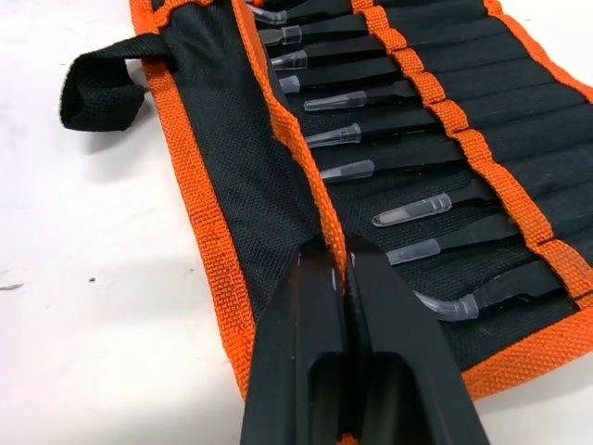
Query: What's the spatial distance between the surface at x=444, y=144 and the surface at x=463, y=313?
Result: It comes to 6.3 centimetres.
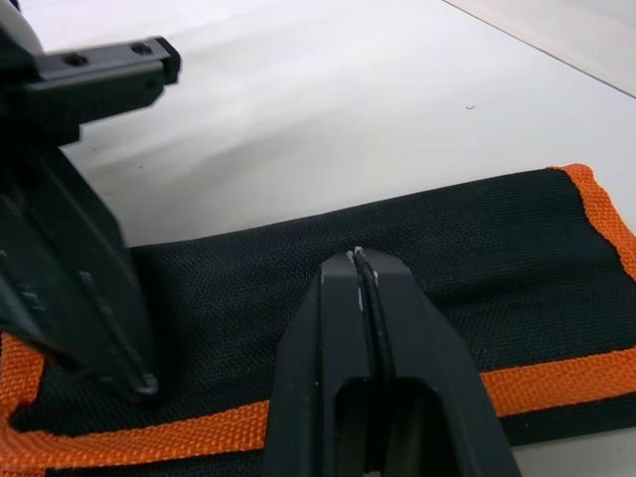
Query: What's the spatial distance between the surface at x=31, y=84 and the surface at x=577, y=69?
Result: It comes to 20.8 centimetres.
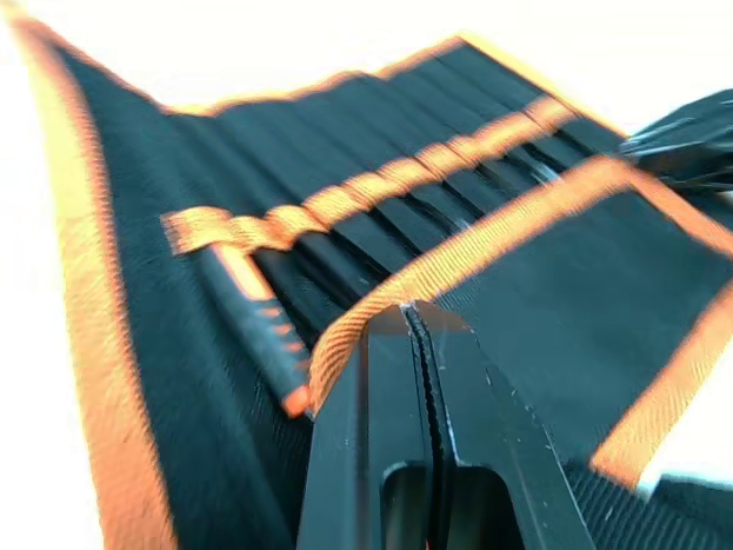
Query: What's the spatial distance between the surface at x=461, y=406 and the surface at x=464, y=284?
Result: It comes to 5.9 centimetres.
